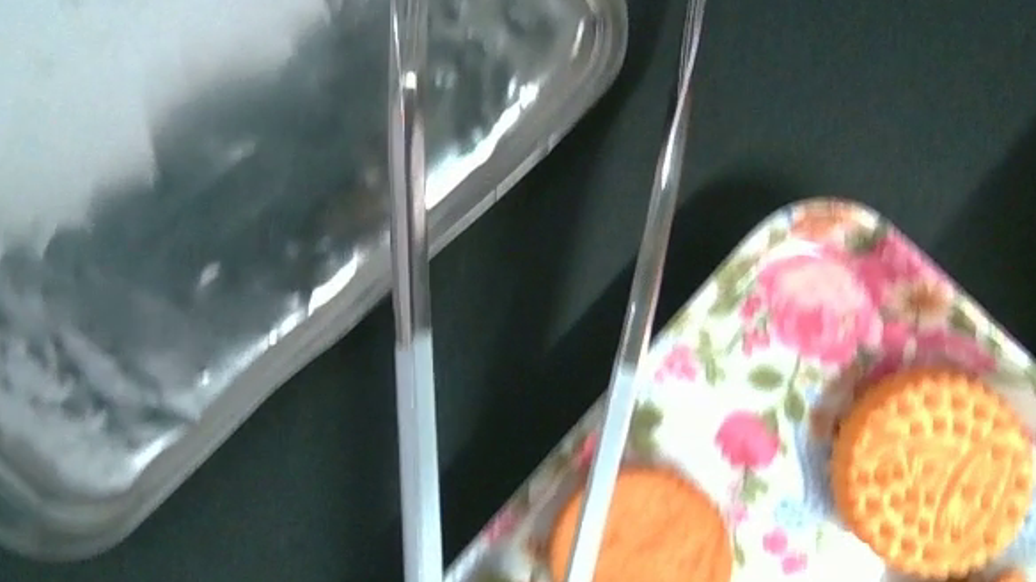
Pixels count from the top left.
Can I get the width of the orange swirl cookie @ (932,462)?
4.9cm
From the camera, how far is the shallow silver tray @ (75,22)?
16.8cm
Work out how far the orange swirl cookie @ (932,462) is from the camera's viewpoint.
17.7cm
